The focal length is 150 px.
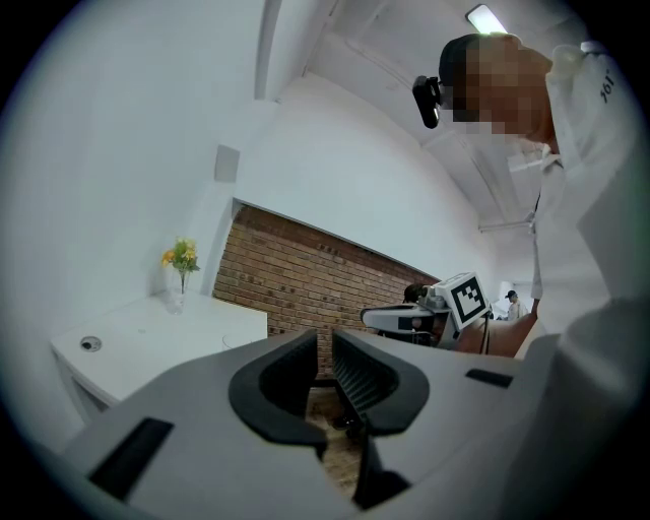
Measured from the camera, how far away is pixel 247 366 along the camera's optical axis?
62 millimetres

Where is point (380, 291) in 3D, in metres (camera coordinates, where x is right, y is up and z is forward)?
(0.586, -0.333, 1.513)

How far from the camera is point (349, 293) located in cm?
138.7

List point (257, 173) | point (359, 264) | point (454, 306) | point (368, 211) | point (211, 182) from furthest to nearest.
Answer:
point (359, 264)
point (368, 211)
point (257, 173)
point (211, 182)
point (454, 306)

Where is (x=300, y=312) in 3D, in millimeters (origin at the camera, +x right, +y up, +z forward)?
(-193, -435, 1224)

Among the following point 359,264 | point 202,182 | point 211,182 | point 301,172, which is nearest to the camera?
point 202,182

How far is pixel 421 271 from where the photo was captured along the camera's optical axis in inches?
61.64

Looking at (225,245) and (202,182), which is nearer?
(202,182)

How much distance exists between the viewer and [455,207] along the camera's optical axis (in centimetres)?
185.9

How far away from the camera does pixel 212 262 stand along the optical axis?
0.908 metres

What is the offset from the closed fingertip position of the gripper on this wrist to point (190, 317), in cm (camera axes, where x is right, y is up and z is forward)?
(-58.2, -19.6, 40.8)

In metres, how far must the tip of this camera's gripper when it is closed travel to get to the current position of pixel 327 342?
1.409

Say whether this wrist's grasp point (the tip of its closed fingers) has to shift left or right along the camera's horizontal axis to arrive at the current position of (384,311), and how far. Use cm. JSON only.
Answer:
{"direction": "right", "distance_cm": 8.1}

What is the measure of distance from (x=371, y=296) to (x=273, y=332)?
0.966m

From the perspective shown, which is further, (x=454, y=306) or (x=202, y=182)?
(x=202, y=182)

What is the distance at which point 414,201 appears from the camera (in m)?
1.489

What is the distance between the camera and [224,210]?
85.8 centimetres

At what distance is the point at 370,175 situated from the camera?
127.2 cm

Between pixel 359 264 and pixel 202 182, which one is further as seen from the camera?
pixel 359 264

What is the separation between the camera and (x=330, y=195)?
1.145 m

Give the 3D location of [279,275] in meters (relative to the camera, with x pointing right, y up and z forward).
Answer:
(-0.339, -0.124, 1.164)

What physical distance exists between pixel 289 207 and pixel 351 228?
51.1 centimetres

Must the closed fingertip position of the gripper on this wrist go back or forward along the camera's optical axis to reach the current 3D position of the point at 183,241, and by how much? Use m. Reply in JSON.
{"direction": "forward", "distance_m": 0.366}

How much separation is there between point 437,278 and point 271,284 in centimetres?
191.8

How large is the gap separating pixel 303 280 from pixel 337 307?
0.406 metres

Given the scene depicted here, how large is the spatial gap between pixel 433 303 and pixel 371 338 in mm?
176

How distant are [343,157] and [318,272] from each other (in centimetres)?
101.4
